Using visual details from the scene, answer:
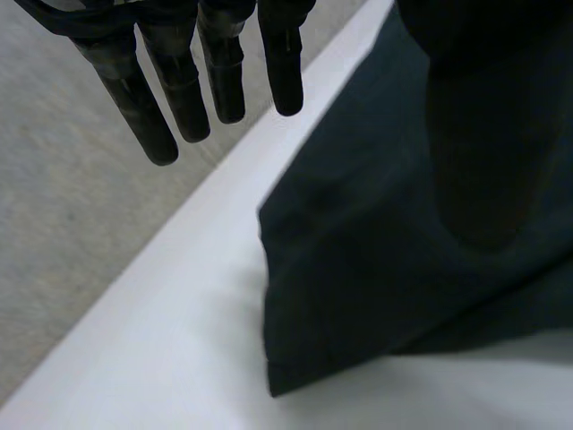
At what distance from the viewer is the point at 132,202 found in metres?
0.511

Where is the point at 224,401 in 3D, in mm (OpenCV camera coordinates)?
(-34, 98, 186)

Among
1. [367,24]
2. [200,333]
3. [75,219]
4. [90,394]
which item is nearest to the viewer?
[200,333]

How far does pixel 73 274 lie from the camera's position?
0.467 m

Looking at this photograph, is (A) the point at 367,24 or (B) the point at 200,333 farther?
(A) the point at 367,24

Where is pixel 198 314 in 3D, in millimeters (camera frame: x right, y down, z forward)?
(-68, 74, 267)

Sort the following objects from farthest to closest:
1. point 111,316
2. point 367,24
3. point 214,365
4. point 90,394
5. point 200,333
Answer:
point 367,24 → point 111,316 → point 90,394 → point 200,333 → point 214,365

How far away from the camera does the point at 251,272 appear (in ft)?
0.858

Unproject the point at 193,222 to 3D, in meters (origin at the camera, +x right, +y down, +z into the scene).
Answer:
(-0.118, 0.006, 0.444)

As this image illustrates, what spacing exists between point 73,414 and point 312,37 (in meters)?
0.709

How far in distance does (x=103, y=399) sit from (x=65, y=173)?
31.4 centimetres

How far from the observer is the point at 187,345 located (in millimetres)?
246

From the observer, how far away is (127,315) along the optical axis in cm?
36.2

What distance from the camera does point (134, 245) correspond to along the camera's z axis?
20.15 inches

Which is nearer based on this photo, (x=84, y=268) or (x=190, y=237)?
(x=190, y=237)

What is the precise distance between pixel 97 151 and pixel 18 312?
22.6cm

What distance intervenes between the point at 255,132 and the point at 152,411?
450 mm

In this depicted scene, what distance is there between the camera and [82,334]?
42.0 cm

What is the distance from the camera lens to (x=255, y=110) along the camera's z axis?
24.82 inches

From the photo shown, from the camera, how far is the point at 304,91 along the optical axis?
0.559 metres

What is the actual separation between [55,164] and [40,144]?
28 millimetres

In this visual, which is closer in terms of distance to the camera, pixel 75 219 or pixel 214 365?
pixel 214 365

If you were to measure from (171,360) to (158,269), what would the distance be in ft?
0.585
